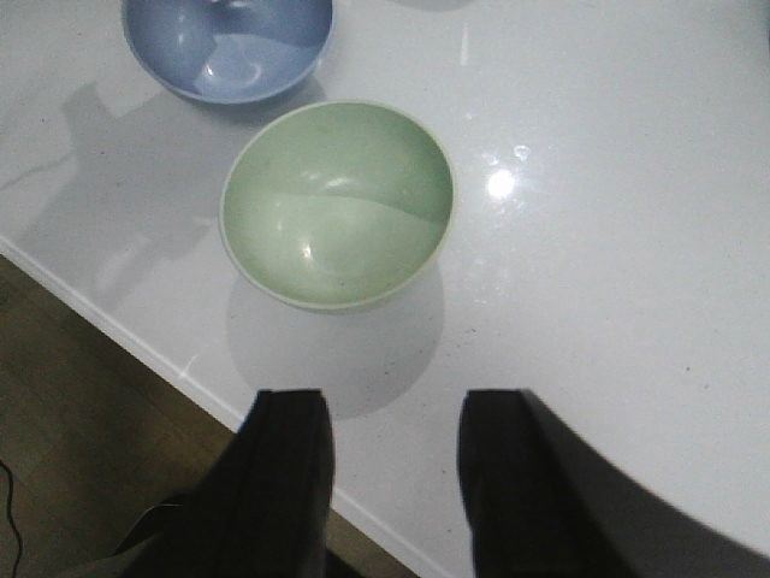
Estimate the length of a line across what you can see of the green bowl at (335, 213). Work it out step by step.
Real span ~ 12.7 cm
Edge pixels: (221, 205), (451, 205)
Span in pixels = 451 - 221 = 230 px
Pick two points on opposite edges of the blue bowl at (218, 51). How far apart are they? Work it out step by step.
Real span ~ 13.2 cm
Edge pixels: (132, 51), (321, 51)
Span in pixels = 321 - 132 = 189 px
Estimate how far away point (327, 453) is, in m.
0.11
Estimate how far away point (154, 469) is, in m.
1.15
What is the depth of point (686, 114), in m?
0.41
